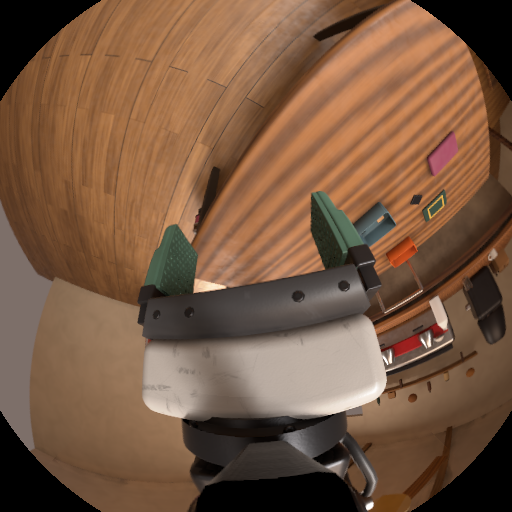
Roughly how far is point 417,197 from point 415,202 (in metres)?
0.022

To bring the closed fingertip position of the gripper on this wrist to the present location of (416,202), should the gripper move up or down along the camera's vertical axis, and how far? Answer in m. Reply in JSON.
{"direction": "up", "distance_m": 0.160}

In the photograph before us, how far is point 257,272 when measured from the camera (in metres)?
0.665

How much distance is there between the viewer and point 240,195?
15.88 inches

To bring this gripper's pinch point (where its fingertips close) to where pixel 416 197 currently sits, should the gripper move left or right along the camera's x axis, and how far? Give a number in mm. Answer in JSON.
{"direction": "right", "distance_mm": 535}

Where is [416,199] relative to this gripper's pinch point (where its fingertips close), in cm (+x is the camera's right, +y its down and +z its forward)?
(54.1, -16.7, 28.1)

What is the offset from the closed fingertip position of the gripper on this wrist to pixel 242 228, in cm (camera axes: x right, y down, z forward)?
(-3.0, -5.3, 35.7)

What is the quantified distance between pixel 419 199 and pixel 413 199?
3.5cm

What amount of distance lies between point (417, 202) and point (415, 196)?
0.038 metres

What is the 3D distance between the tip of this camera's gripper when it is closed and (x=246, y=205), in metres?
0.316

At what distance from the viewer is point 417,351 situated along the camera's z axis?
103.3 cm

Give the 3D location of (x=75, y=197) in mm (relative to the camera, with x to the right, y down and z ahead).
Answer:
(-1711, -555, 1024)

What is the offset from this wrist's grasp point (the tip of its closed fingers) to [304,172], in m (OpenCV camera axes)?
(0.116, -0.166, 0.236)

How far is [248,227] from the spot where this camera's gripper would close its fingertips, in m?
0.361

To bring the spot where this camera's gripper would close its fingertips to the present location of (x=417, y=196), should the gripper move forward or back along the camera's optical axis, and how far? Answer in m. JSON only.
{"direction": "forward", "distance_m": 0.271}

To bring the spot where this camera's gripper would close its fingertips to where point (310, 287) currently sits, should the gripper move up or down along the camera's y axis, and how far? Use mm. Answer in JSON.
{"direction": "down", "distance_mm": 33}

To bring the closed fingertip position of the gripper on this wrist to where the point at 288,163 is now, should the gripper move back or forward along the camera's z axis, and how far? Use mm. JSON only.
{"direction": "forward", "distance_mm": 217}

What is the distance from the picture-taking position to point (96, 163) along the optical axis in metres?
0.877

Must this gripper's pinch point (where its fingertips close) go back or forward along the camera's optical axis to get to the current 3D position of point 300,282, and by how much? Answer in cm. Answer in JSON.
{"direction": "back", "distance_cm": 6.4}

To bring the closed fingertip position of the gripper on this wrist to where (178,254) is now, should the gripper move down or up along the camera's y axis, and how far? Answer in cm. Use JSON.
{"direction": "down", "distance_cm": 2.1}
